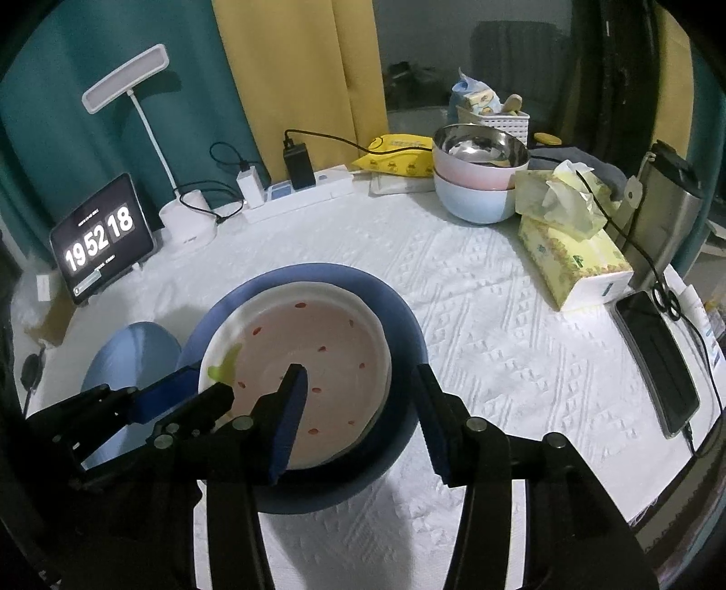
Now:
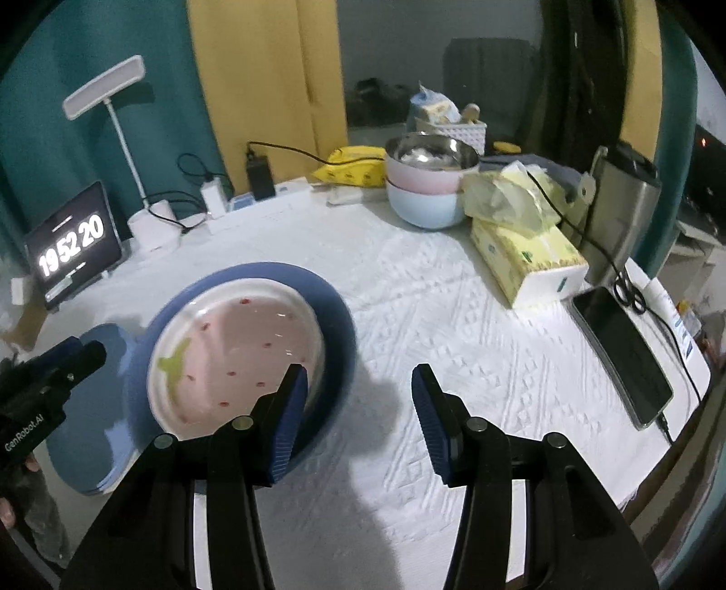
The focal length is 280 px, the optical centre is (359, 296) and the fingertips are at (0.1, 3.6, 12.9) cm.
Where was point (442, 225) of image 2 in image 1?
[491, 220]
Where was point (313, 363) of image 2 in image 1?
[380, 371]
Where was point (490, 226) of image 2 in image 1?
[541, 226]
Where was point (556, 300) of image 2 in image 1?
[600, 303]
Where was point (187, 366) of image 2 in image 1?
[238, 372]
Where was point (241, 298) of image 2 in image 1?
[296, 302]
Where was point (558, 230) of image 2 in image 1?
[605, 233]
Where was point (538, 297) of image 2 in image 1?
[585, 301]
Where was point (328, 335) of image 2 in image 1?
[391, 340]
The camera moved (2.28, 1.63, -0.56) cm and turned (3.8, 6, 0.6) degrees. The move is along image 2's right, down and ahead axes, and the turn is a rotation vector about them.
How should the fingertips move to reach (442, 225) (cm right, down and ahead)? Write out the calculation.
Same point in image 1: (491, 220)
Lens distortion: too large to triangulate
Depth by eye ~ 32.5 cm
Right of the camera ~ 10.2 cm
Down from the camera ~ -8.7 cm
From the fingertips = (right, down, depth) - fingertips = (10.2, -8.7, 32.5) - (0.1, 3.6, 12.9) = (10.1, -12.3, 19.6) cm
If I closed now, would that point be between the fingertips? no
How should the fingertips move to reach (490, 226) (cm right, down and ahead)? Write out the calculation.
Same point in image 1: (541, 226)
Lens distortion: too large to triangulate
Depth by eye ~ 26.6 cm
Right of the camera ~ 13.9 cm
Down from the camera ~ -7.4 cm
From the fingertips = (right, down, depth) - fingertips = (13.9, -7.4, 26.6) - (0.1, 3.6, 12.9) = (13.8, -11.0, 13.7) cm
If I closed now, would that point be between the fingertips? no
